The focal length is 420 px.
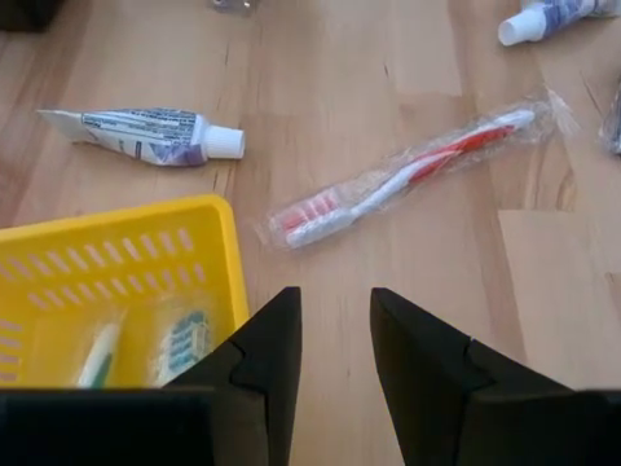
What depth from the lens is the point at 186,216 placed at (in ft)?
0.498

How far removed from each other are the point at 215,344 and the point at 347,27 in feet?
0.724

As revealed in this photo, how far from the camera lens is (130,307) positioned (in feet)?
0.598

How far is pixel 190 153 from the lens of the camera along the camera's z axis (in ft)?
0.714

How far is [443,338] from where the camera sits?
75 mm

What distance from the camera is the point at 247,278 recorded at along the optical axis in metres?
0.197

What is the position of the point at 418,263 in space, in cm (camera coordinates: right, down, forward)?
(5.2, 1.5, 20.3)

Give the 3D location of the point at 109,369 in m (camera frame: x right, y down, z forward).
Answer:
(-0.082, 0.056, 0.167)

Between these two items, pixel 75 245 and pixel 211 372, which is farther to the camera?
pixel 75 245

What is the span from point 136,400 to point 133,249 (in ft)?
0.447

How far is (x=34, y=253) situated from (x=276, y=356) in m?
0.128

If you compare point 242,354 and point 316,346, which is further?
point 316,346

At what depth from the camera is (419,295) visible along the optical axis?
19.6 centimetres

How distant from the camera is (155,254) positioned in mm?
163

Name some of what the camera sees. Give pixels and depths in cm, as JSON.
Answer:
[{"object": "yellow basket", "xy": [38, 278], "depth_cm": 16.2}]

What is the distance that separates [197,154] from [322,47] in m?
0.114

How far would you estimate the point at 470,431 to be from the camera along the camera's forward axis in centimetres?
5.7
